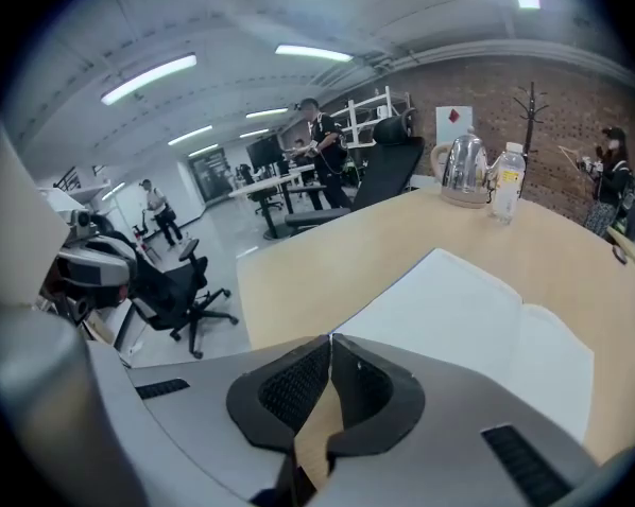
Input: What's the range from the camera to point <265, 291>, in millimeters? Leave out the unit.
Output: 252
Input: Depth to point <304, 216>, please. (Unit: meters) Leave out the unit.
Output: 0.555
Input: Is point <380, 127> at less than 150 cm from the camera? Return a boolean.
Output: true
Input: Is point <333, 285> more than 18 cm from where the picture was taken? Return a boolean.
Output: true
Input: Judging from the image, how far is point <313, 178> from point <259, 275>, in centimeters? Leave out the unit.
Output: 404.1
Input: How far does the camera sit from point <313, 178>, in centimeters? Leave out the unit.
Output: 384.6
